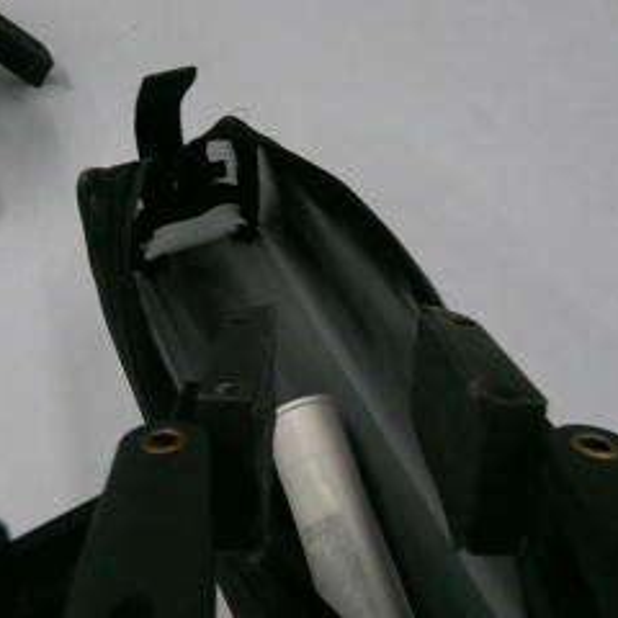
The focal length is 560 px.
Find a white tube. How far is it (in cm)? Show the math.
Location: (356, 583)
Opposite edges: (299, 528), (369, 502)
Apparent span = sqrt((369 - 299)^2 + (528 - 502)^2) = 75 px
Real span ≈ 2.3 cm
Distance from the camera = focal length * real span / apparent span = 560 * 2.3 / 75 = 17.2 cm
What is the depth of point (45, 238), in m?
0.251
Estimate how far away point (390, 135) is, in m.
0.284
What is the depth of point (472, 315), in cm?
22.7
